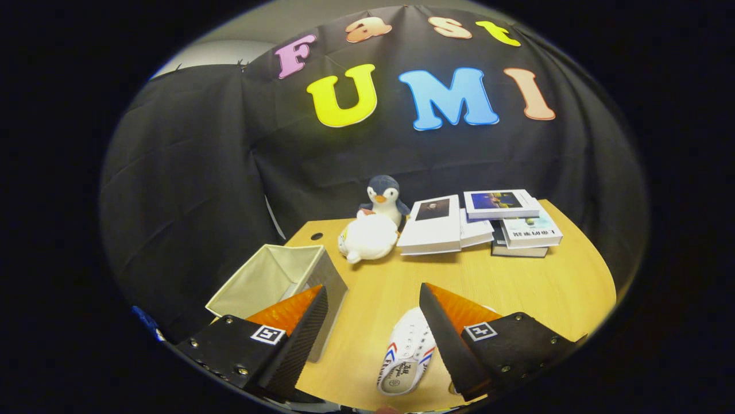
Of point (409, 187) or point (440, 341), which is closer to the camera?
point (440, 341)

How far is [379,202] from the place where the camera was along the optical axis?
606 millimetres

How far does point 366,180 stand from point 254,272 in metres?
0.616

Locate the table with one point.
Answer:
(545, 287)

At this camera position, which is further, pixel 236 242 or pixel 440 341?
pixel 236 242

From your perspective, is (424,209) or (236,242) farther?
(236,242)

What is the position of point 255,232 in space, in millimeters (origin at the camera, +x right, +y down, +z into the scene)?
(-703, 125, 965)

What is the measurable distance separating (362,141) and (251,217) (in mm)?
789

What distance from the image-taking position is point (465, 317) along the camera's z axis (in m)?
0.084

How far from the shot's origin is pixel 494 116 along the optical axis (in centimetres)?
51.7

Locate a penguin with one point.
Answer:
[383, 198]

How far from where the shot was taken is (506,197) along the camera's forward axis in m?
0.509

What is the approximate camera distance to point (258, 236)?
98.1 cm

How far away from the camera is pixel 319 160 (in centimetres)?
83.9

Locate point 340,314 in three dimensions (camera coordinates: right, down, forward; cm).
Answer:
(-7.7, 27.4, 38.8)

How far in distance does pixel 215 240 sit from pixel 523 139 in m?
1.536

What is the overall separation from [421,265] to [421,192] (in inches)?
15.95

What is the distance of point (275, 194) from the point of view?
3.350ft

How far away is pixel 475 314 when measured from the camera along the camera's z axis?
86 mm
